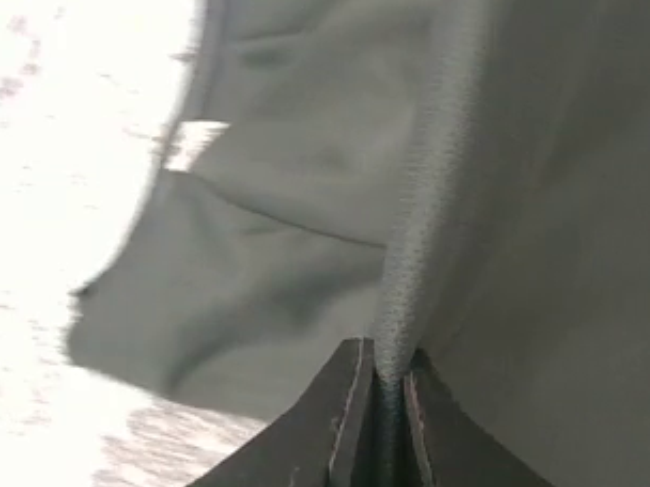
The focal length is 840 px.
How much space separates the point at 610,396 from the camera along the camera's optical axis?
0.20m

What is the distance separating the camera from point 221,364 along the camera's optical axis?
304 mm

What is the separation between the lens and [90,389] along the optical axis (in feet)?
1.06

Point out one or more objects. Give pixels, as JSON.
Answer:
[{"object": "cloth", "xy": [580, 127]}]

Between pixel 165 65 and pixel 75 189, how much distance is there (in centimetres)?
6.2

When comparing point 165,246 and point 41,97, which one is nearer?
point 165,246

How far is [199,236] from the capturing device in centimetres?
31.8

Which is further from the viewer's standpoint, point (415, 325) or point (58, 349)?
point (58, 349)

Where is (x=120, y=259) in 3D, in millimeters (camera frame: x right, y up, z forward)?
(-78, -6, 330)

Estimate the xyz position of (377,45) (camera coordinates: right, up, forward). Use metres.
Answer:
(0.020, 0.073, 0.309)

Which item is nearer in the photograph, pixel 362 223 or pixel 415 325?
pixel 415 325

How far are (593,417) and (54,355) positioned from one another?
0.706ft

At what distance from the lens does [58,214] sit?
1.137 ft

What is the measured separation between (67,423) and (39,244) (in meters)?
0.07

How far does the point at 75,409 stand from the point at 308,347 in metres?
0.10

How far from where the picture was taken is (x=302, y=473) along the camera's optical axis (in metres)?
0.09

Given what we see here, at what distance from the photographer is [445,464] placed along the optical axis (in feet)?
0.29

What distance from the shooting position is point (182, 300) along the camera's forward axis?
315 mm
